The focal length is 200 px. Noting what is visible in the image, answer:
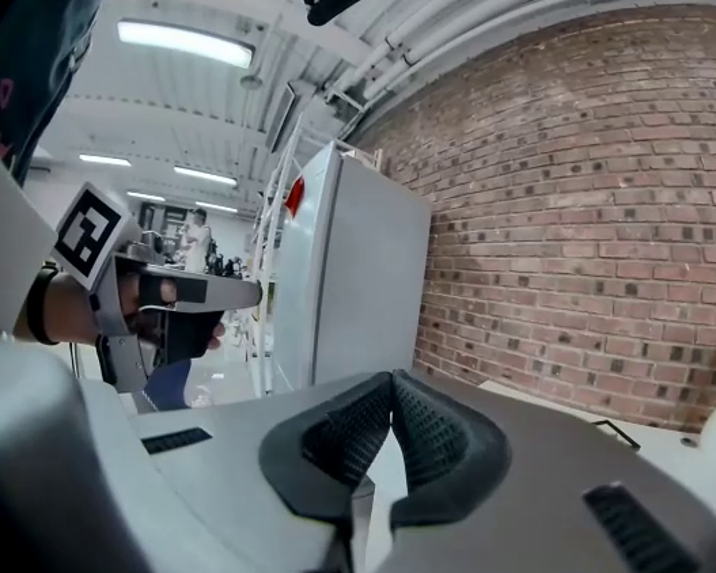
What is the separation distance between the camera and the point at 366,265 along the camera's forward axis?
2.528ft

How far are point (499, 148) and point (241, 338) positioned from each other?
292.7 cm

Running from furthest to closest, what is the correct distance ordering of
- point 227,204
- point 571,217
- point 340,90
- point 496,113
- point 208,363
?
point 227,204, point 208,363, point 340,90, point 496,113, point 571,217

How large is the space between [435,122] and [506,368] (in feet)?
4.763

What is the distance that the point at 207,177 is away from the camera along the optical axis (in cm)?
369.3

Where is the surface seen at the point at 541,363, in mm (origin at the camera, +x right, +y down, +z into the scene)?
(632, 293, 542)

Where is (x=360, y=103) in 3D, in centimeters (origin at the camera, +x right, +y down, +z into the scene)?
(-3.3, -166.2, 148.0)

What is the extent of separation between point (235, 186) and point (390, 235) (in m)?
4.887

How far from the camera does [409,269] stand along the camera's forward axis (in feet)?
2.959

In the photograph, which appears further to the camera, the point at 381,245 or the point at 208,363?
the point at 208,363

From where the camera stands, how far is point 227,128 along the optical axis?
244.4 cm

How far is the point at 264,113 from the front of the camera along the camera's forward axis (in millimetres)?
2188

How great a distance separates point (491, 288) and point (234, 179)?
5214 millimetres

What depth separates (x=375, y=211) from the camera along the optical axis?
76.0cm

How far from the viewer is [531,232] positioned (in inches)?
23.39

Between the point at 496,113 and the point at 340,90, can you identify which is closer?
the point at 496,113

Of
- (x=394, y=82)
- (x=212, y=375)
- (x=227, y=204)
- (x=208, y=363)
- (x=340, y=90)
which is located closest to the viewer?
(x=394, y=82)

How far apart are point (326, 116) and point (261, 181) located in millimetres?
3242

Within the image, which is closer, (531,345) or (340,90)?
(531,345)

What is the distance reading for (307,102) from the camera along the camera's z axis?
1631 mm

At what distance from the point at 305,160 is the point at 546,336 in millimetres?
1784

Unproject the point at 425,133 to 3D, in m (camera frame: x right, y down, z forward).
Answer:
(0.426, -1.017, 1.101)

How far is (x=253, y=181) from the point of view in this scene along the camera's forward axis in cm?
424.6
